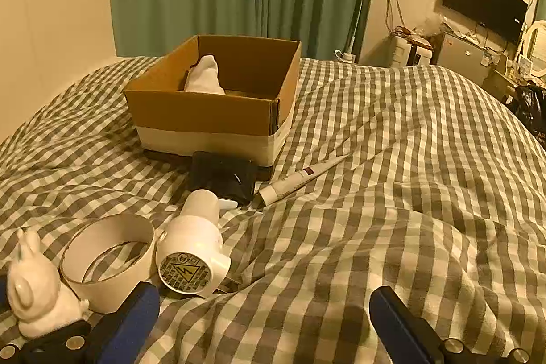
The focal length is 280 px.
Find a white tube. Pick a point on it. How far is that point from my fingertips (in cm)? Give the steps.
Where the fingertips would meet: pixel (267, 285), depth ≈ 12.9 cm
White tube: pixel (291, 182), depth ≈ 30.8 cm
Forward = object depth − fingertip depth = 30.8 − 12.9 = 17.9 cm
Right of the fingertips ≈ 2.8 cm
Down from the fingertips ≈ -6.7 cm
Straight-line distance = √(forward² + right² + down²) = √(17.9² + 2.8² + (-6.7)²) = 19.3 cm
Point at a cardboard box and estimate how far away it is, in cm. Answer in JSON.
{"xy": [217, 107], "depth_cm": 26.3}
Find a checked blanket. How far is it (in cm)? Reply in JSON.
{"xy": [400, 244], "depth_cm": 14.9}
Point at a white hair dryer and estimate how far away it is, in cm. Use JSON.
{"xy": [194, 248], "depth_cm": 16.2}
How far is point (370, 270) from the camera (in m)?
0.136
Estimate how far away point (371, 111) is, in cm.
37.9
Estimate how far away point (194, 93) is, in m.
0.256
